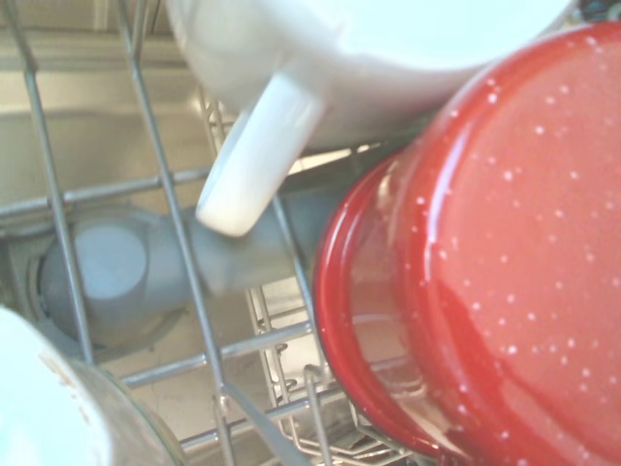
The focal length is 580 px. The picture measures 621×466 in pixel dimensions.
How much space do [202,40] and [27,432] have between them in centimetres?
11.0

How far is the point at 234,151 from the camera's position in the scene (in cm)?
14.8

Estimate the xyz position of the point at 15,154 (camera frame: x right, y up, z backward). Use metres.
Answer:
(-0.230, 0.062, -0.444)

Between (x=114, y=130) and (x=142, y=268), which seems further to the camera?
(x=114, y=130)

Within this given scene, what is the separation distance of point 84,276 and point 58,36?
36.1 centimetres

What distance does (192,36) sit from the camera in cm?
15.8

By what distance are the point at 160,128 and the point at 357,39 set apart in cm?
41.2

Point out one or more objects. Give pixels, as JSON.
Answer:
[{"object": "mug", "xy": [485, 282]}]

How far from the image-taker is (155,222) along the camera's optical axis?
18.6 cm

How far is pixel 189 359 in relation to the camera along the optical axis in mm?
169

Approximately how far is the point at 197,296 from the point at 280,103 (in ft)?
0.221

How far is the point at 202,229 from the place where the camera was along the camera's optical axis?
183 mm

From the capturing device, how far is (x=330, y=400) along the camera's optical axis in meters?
0.207

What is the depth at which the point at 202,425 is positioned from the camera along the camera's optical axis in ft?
1.600

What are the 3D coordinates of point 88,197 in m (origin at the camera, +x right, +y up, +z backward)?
(-0.070, 0.012, -0.178)

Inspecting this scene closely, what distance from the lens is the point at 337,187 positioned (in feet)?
0.656

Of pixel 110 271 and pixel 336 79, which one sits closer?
pixel 336 79

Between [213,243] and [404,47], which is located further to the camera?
[213,243]
